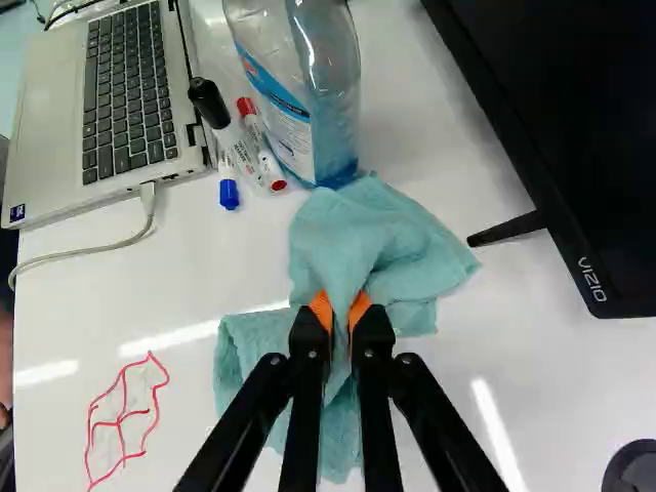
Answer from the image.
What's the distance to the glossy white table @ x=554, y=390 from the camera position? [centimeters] It's roughly 19.8cm from the lens.
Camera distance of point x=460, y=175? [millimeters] I'd estimate 255mm.
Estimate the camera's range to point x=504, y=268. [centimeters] Depth: 22.8cm.
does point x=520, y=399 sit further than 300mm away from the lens no
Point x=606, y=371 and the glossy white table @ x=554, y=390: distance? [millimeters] It's about 51mm.
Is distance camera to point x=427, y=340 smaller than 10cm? no
